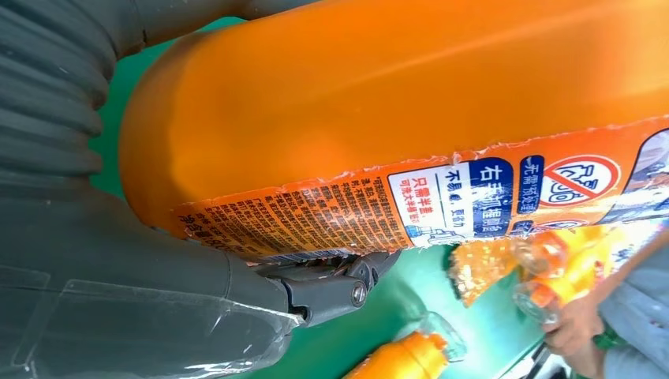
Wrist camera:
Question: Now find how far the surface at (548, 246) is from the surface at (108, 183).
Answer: Best guess: 44.0 cm.

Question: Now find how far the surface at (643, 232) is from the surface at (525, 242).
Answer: Best guess: 23.1 cm.

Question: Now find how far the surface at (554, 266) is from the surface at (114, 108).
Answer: Best guess: 45.6 cm.

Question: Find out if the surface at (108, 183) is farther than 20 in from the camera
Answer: nope

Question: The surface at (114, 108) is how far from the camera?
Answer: About 18.7 cm from the camera.

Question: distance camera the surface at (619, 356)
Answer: It's 86.1 cm away.

